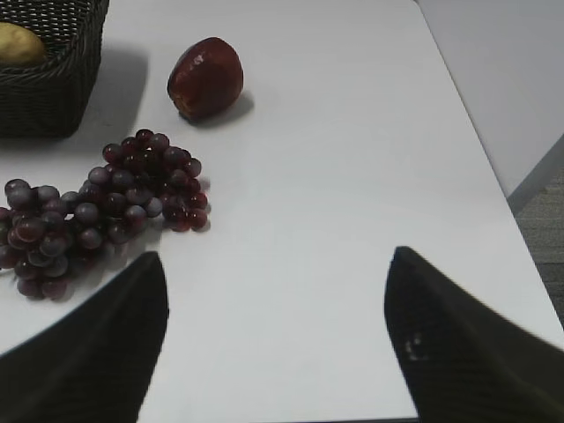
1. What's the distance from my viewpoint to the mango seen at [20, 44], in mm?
About 452 mm.
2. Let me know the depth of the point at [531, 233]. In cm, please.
About 144.4 cm.
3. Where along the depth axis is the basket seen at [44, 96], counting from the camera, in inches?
About 15.6 in.
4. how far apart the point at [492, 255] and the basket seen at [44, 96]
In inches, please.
About 17.4 in.
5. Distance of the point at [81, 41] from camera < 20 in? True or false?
True.
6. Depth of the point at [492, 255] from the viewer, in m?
About 0.413 m.
